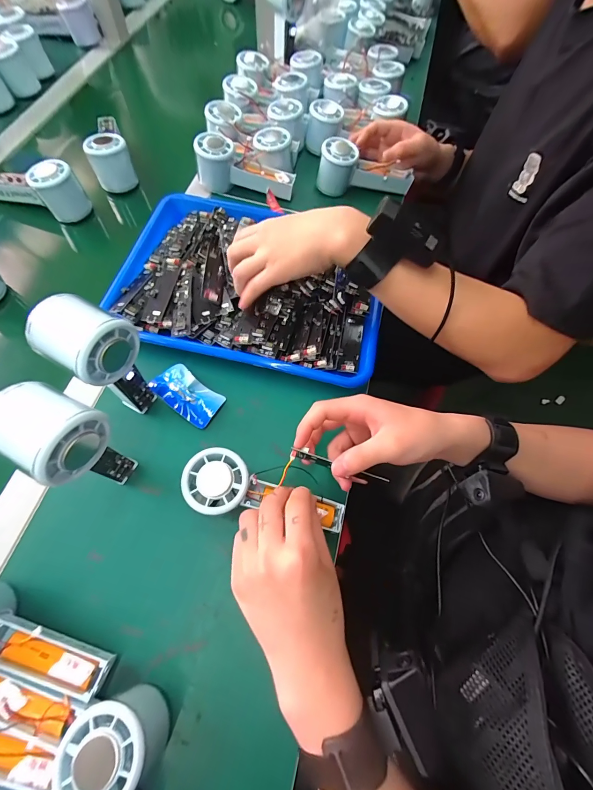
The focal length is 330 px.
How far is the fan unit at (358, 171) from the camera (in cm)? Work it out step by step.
Edge pixels: (317, 176), (413, 176)
Actual span ≈ 15.1 cm
Span in the image = 413 − 317 = 96 px
Distance = focal length × actual span ÷ span in the image = 330 × 15.1 ÷ 96 = 51.9 cm
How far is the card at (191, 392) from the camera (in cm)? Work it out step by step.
Edge pixels: (159, 374), (214, 417)
Actual span ≈ 8.0 cm
Span in the image = √((214 − 159)² + (417 − 374)²) = 70 px
Distance = focal length × actual span ÷ span in the image = 330 × 8.0 ÷ 70 = 37.7 cm
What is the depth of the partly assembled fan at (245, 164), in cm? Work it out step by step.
Edge pixels: (196, 165), (295, 175)
Actual span ≈ 15.2 cm
Span in the image = √((295 − 196)² + (175 − 165)²) = 100 px
Distance = focal length × actual span ÷ span in the image = 330 × 15.2 ÷ 100 = 50.2 cm
